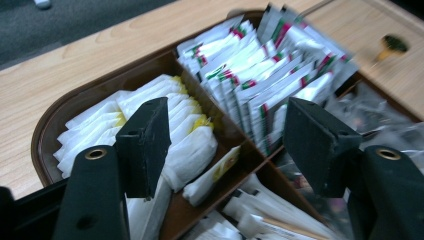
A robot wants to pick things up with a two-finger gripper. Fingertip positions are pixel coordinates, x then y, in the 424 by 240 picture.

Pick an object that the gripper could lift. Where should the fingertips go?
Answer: [[379, 68], [380, 46]]

